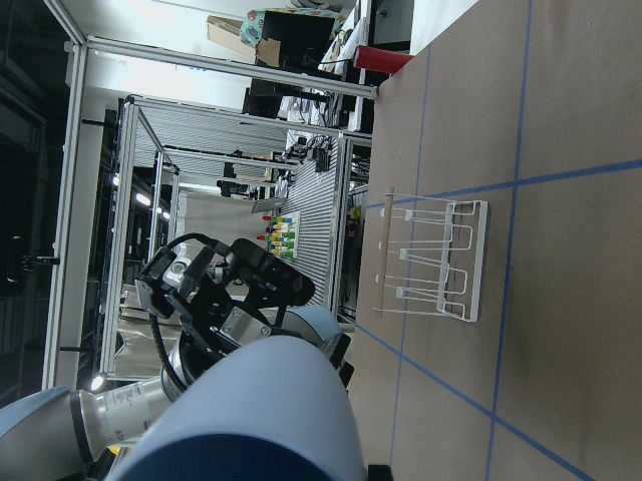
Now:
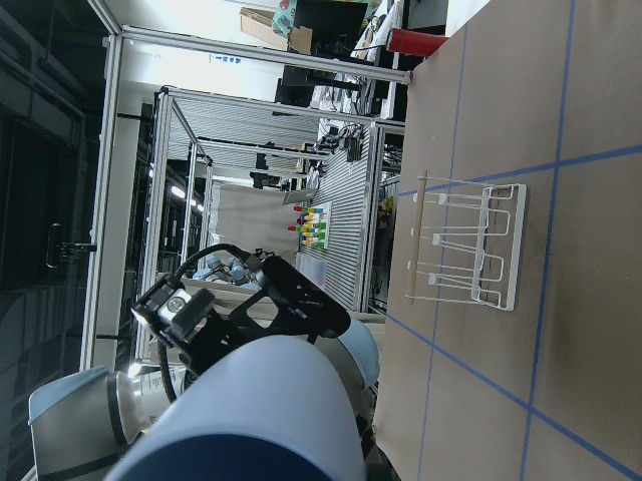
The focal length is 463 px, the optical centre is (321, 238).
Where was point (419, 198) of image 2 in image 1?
[386, 214]
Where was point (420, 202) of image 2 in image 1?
[387, 218]
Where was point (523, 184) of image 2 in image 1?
[484, 201]
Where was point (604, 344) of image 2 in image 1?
[560, 355]
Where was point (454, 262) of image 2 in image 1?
[421, 275]
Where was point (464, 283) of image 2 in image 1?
[430, 295]
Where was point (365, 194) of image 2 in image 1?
[334, 204]
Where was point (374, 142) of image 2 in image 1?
[342, 154]
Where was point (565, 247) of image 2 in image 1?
[524, 262]
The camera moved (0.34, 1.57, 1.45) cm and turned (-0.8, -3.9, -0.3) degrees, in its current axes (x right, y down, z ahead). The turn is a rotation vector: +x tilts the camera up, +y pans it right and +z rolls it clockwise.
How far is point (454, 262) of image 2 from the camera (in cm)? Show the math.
Match in image 1: (421, 275)
Lens distortion: small
Corrected for the turn = (421, 275) rotated by (0.8, 3.9, 0.3) degrees = (454, 270)
Disparity in y = 270 - 262 = 8 px, too small to triangulate
Depth ~ 107.2 cm
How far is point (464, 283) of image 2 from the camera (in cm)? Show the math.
Match in image 1: (430, 295)
Lens distortion: small
Corrected for the turn = (430, 295) rotated by (0.8, 3.9, 0.3) degrees = (463, 290)
Disparity in y = 290 - 283 = 7 px, too small to triangulate
Depth ~ 100.5 cm
